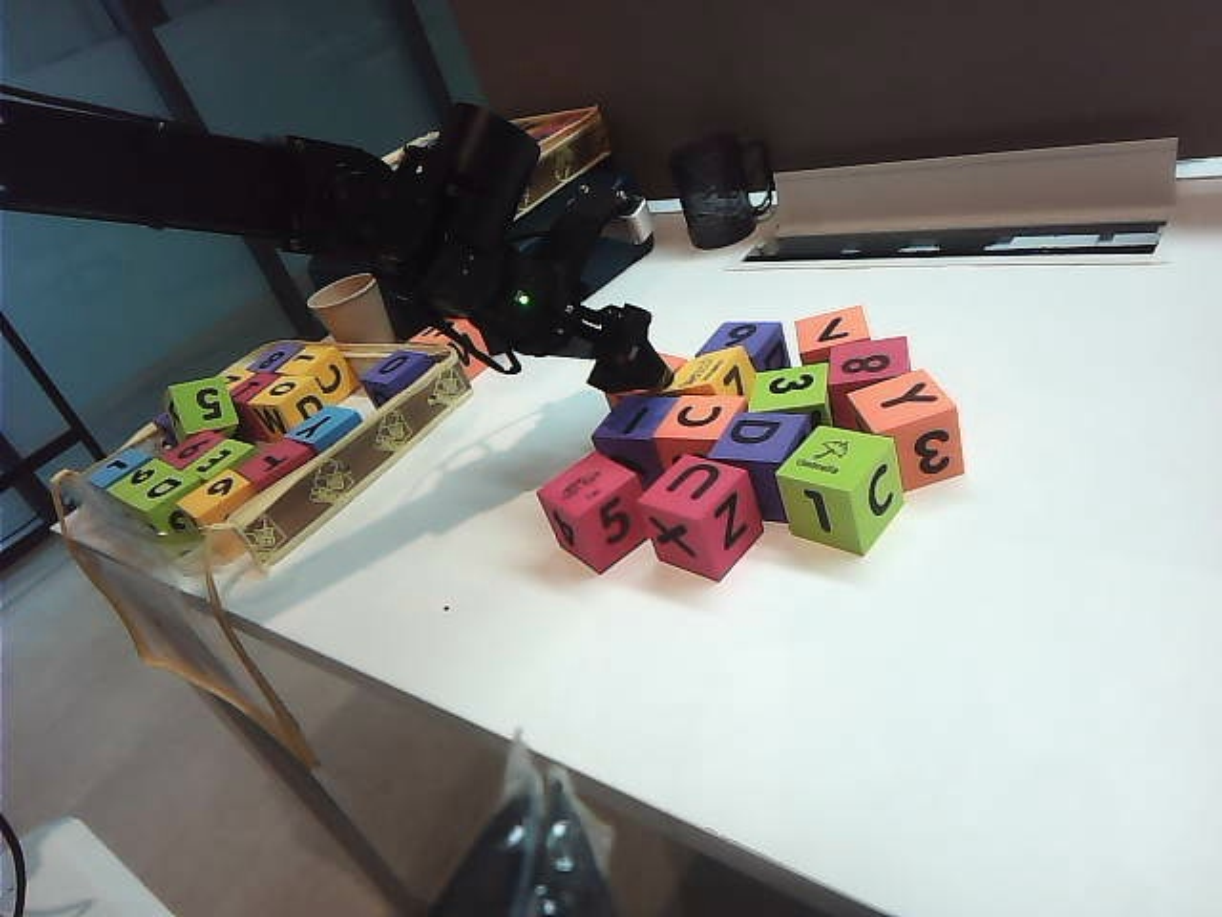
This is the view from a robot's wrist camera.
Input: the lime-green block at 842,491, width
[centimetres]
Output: 7.8
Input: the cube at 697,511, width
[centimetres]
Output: 8.0
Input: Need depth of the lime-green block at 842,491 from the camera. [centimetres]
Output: 48.6
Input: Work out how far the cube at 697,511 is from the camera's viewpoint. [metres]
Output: 0.507
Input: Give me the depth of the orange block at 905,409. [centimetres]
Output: 52.3
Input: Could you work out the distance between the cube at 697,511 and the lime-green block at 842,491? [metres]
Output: 0.083
